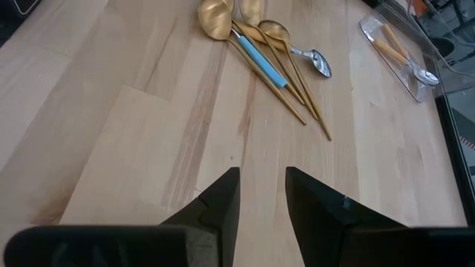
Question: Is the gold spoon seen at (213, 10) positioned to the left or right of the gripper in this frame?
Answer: Left

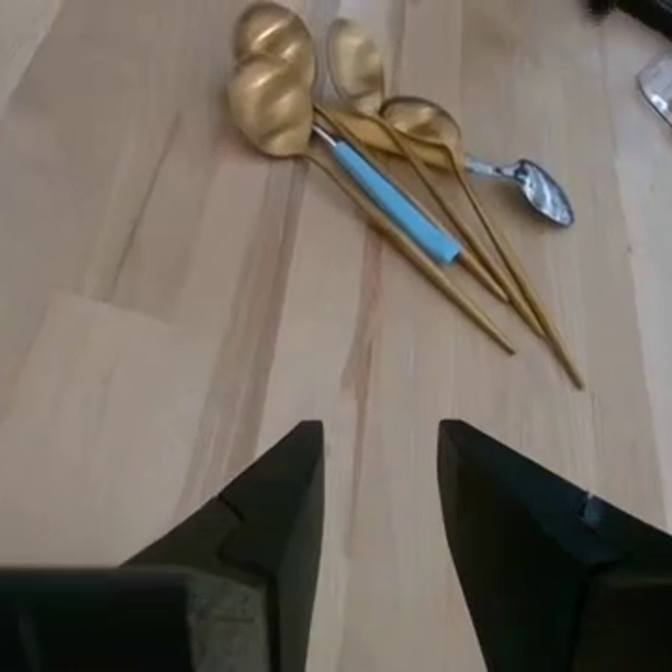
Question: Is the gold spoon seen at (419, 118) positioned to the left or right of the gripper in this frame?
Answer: Right

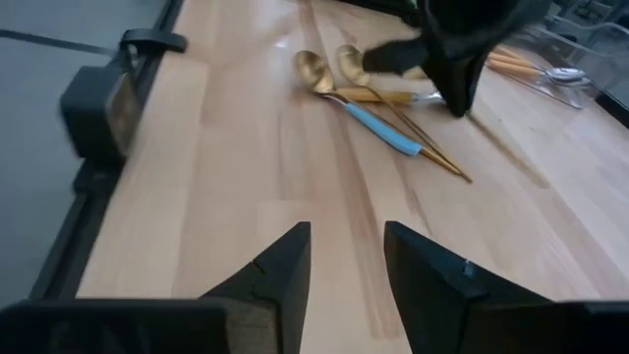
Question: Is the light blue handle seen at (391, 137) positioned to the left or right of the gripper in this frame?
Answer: Right

